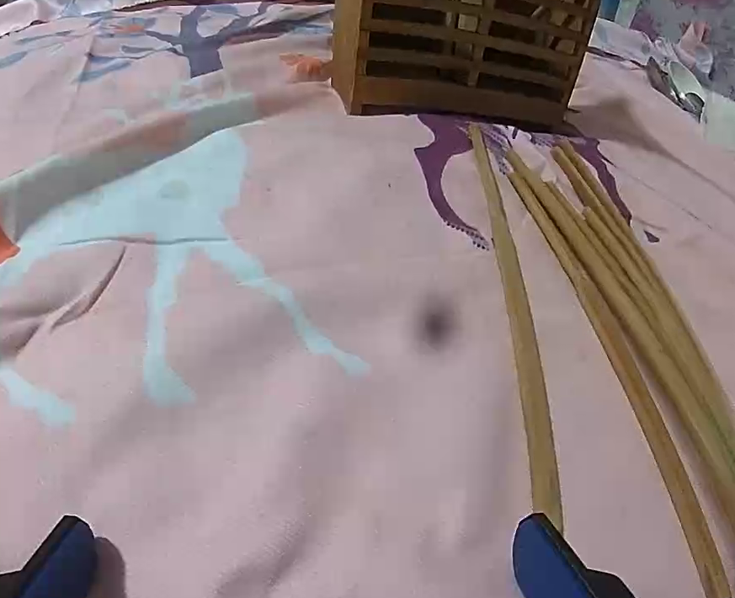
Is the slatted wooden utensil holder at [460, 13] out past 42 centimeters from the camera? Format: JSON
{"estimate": false}

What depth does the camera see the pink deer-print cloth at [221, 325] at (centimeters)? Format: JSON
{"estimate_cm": 15.1}

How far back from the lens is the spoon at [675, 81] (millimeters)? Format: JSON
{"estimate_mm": 522}

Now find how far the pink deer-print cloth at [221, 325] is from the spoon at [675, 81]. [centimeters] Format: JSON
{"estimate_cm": 63.8}

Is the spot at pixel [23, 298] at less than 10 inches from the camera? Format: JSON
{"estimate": true}

